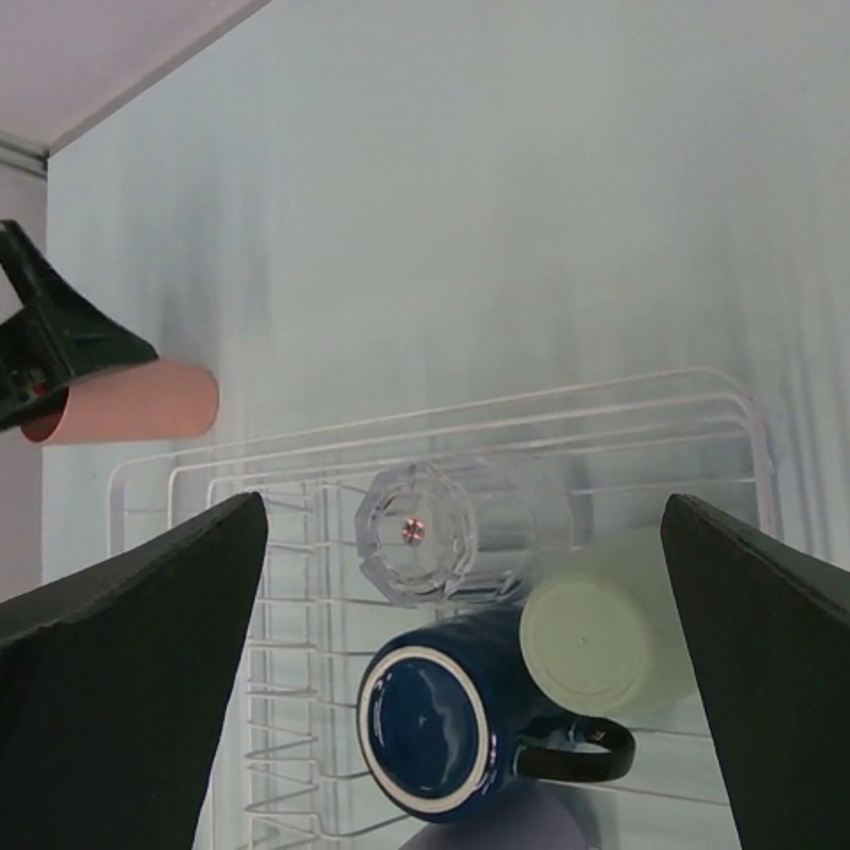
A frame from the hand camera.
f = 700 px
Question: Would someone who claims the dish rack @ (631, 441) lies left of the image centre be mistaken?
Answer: Yes.

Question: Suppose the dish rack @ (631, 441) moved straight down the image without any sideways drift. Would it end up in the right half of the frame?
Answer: Yes.

